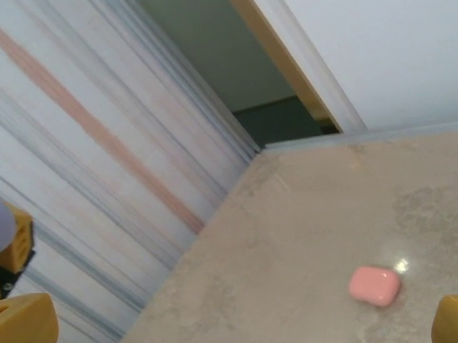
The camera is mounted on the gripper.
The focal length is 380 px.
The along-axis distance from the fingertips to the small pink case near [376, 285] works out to 27.5 centimetres.
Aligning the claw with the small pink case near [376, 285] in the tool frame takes 15.5 centimetres to the right and 23.9 centimetres down.
